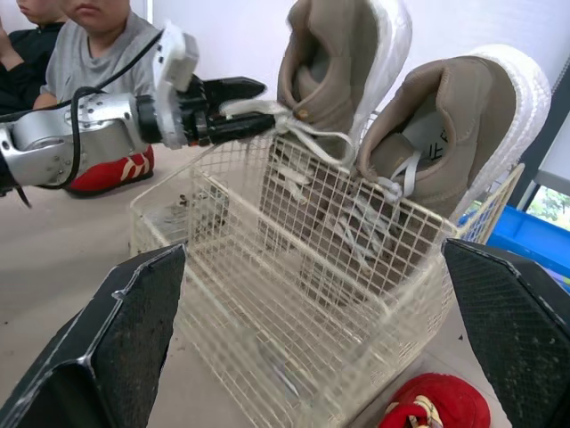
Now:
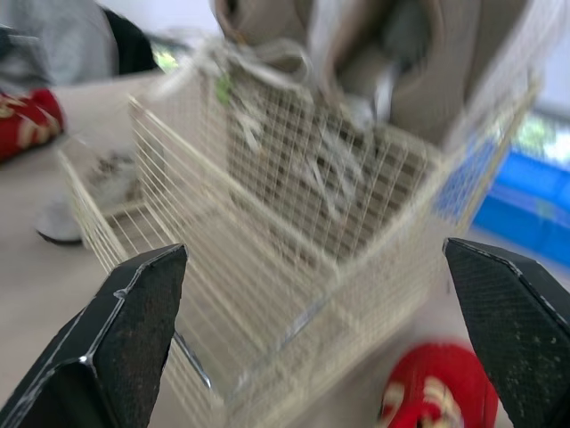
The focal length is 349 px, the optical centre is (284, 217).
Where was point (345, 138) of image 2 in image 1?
[375, 203]
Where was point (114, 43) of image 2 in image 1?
hidden
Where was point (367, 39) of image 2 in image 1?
[401, 135]
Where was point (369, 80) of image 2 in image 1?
[399, 164]
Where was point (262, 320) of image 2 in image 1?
[297, 344]
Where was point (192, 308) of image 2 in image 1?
[241, 326]
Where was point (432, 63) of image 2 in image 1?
[443, 159]
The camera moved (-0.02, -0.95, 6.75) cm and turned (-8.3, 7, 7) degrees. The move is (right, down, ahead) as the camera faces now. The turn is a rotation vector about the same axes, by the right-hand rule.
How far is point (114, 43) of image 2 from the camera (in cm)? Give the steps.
In image 1: hidden, so can't triangulate
Estimated depth: about 82.4 cm
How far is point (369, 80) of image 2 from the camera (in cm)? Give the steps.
In image 1: (399, 164)
Lens distortion: small
Corrected for the turn = (399, 164) rotated by (8.3, -7, -7) degrees = (346, 102)
Shift in x = 346 - 369 = -23 px
Pixels from centre = 346 - 284 = 62 px
Depth = (focal length * move right - pixels from centre * move ahead) / shift = (349 * (-0.02) - 62 * 6.75) / (-23) = (-6.98 - 418.5) / (-23) = -425.48 / (-23) = 18.5 cm
